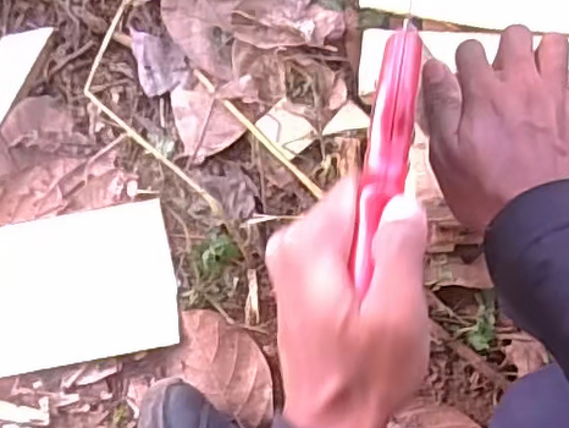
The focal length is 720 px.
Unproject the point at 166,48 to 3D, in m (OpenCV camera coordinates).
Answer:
(-0.087, -0.125, 0.566)

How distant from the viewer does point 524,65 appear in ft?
1.326

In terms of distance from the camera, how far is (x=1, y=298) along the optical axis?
581 mm

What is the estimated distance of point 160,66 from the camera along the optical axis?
0.566 metres

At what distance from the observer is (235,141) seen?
0.551 m

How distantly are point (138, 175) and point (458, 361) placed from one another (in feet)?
0.919

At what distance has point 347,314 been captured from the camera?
275 mm

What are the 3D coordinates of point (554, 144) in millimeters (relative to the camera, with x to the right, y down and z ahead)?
(149, -38, 380)

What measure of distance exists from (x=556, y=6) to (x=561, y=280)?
0.262 m

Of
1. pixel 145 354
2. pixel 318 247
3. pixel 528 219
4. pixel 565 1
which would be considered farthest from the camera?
pixel 145 354

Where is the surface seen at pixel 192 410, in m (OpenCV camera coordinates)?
(-0.059, 0.129, 0.481)

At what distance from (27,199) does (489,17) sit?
372 mm

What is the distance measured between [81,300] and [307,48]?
10.05 inches

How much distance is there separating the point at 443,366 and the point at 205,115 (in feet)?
0.854

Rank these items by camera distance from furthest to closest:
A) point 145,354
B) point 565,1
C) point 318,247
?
point 145,354, point 565,1, point 318,247

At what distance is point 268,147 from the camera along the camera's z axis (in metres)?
0.543

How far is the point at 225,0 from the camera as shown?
55.0 centimetres

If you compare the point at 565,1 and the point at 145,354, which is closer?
the point at 565,1

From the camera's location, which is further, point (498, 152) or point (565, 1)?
point (565, 1)

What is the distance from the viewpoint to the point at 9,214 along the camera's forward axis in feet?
1.907

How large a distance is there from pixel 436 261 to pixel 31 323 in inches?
12.24

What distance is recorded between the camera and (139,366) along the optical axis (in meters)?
0.560
